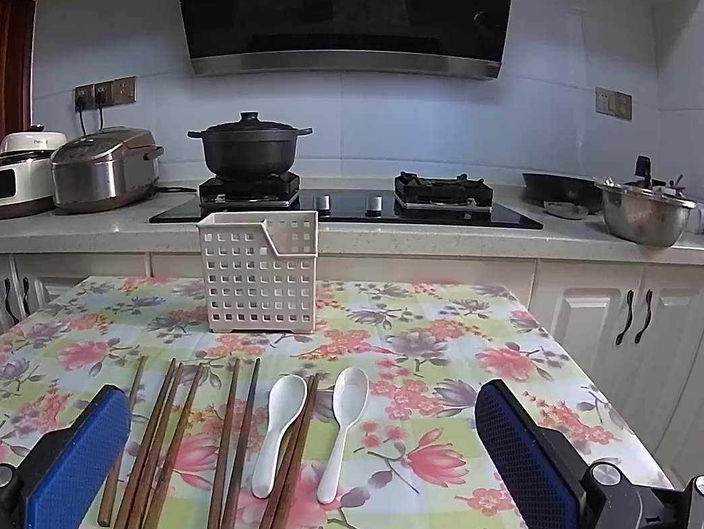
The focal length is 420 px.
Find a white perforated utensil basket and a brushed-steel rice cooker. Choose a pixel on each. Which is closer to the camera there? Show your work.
White perforated utensil basket: pixel (259, 257), depth ≈ 50.3 cm
Brushed-steel rice cooker: pixel (106, 169), depth ≈ 93.3 cm
Depths: 50.3 < 93.3
Closer: white perforated utensil basket
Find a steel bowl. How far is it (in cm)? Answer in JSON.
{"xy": [638, 215], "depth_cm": 62.4}
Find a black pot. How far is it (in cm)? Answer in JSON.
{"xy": [247, 148], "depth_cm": 87.7}
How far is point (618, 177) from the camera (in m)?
1.130
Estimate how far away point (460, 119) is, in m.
1.151
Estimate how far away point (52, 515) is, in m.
0.063
